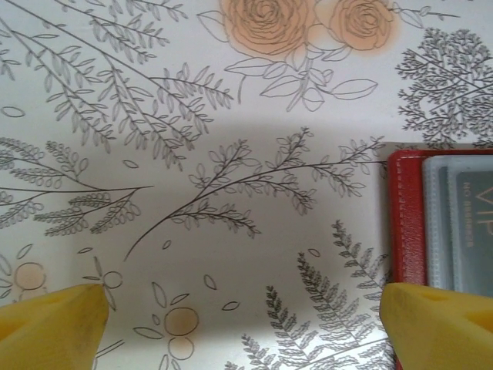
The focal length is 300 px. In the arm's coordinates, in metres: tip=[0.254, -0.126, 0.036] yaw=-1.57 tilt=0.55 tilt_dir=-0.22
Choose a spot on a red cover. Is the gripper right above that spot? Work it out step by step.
Red cover: at (404, 162)
Going straight down, the gripper lands at: (246, 278)
Error right in the image ≈ 0.063 m
Error up in the image ≈ 0.044 m
Image right, in the arm's axes = (cos(yaw), sin(yaw)) = (cos(-1.57), sin(-1.57)) = (0.001, -1.000)
Image up, in the arm's axes = (-sin(yaw), cos(yaw)) = (1.000, 0.001)
Move = error right · image right + error up · image up = 0.063 · (0.001, -1.000) + 0.044 · (1.000, 0.001) = (0.044, -0.063) m
Goal = tip + move = (0.254, -0.126) + (0.044, -0.063) = (0.298, -0.189) m
Distance to move = √(0.044² + (-0.063)²) = 0.077 m
Lined up (within 0.02 m)? 0.077 ≥ 0.02, so no
